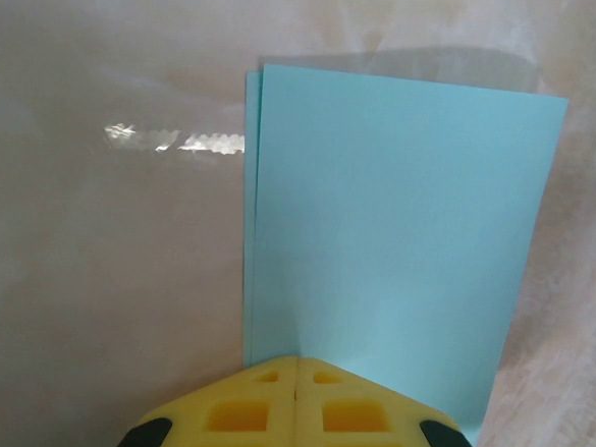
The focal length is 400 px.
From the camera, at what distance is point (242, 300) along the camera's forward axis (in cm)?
7.9

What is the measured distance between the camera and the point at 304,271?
3.33 inches

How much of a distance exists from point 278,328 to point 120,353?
3.2 cm

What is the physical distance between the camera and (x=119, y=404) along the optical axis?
70 mm

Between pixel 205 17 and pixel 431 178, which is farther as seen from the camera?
pixel 431 178

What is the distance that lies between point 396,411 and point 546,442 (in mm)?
233

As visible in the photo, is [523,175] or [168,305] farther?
[523,175]

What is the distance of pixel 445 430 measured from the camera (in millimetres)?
61

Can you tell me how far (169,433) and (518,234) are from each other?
0.394 feet

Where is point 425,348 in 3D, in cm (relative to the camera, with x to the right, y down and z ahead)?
(3.8, 3.7, 11.8)

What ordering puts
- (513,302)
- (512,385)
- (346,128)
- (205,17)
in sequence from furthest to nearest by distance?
(512,385) → (513,302) → (346,128) → (205,17)

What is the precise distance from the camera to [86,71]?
0.175 ft

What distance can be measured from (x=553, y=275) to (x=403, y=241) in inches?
4.15

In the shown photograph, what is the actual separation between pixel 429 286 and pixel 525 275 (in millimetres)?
62

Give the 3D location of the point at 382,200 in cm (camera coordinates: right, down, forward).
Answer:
(1.9, -0.5, 9.1)

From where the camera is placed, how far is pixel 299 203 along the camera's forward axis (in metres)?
0.079

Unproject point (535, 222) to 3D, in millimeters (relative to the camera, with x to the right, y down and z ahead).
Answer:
(84, 0, 142)

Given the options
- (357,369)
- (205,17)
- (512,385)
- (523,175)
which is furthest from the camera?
(512,385)

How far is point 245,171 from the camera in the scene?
0.071 m

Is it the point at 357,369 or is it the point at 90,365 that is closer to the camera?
the point at 90,365

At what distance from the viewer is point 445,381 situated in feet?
0.429

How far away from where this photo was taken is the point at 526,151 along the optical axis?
0.120 m

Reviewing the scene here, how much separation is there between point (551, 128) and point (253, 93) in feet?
0.345
